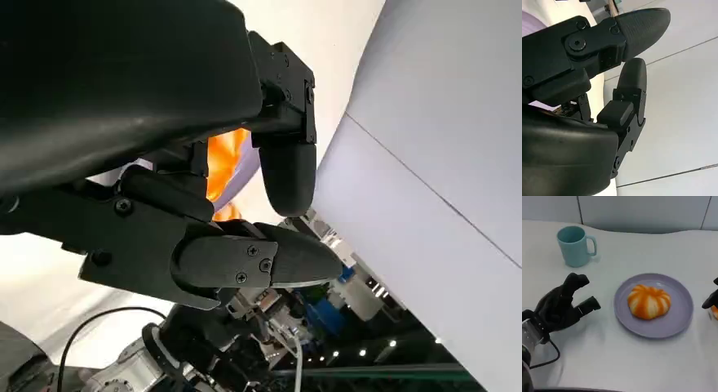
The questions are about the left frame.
If you stretched a string from point (x=478, y=148) straight to point (x=353, y=337), how long would it be? Reply in plain English.
Point (x=478, y=148) and point (x=353, y=337) sit about 4.30 metres from each other.

Is it point (x=331, y=343) or point (x=478, y=148) that's farther from the camera? Reply in plain English.
For point (x=331, y=343) versus point (x=478, y=148), the deeper object is point (x=331, y=343).

How far off is point (x=353, y=337) from whoever took this picture? Reply in plain English.
The camera sees point (x=353, y=337) at a depth of 4.21 metres.

